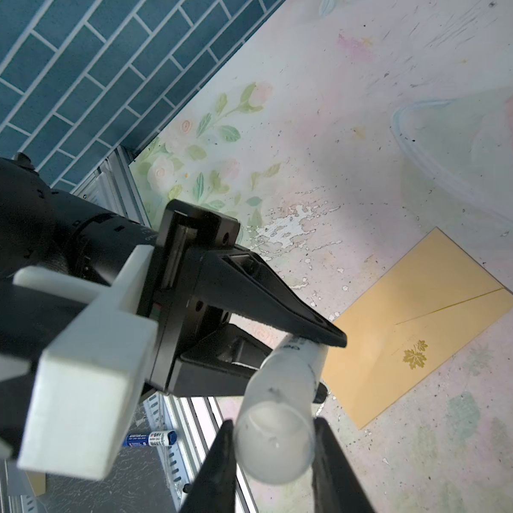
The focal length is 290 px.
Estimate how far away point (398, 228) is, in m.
0.368
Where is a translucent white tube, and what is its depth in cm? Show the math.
Location: (275, 426)
Opposite edges: (242, 405), (311, 414)
Apparent size = √((311 − 242)² + (414 − 405)²) = 70 px
Actual size ≈ 2.1 cm
Depth = focal length × actual size ÷ apparent size = 290 × 2.1 ÷ 70 = 8.7 cm
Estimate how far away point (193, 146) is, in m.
0.537
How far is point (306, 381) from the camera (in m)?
0.102
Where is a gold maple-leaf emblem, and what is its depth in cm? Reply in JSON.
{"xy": [415, 355], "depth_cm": 33.6}
